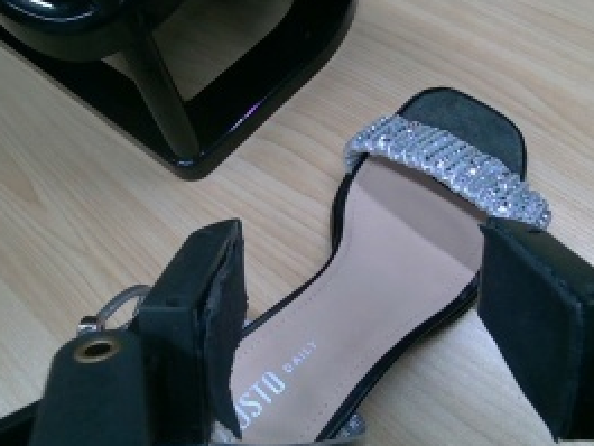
> farther from camera: the spot at pixel column 550, row 424 or the sandal at pixel column 388, row 276? Return JSON.
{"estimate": "sandal at pixel column 388, row 276"}
> please estimate depth for the spot at pixel column 86, row 252
(in cm) Return JSON.
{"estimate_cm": 26.2}
> How far is it from the sandal at pixel column 388, row 276 over to the spot at pixel column 550, row 424, in cm? Return JSON.
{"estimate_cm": 13.6}
> Which sits in front relative to the camera, the spot at pixel column 263, row 77 or the spot at pixel column 220, row 272? Return JSON.
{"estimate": "spot at pixel column 220, row 272"}
> Tell me the distance from the viewpoint to the spot at pixel column 483, row 386. (in cm) Return JSON.
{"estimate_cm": 20.3}
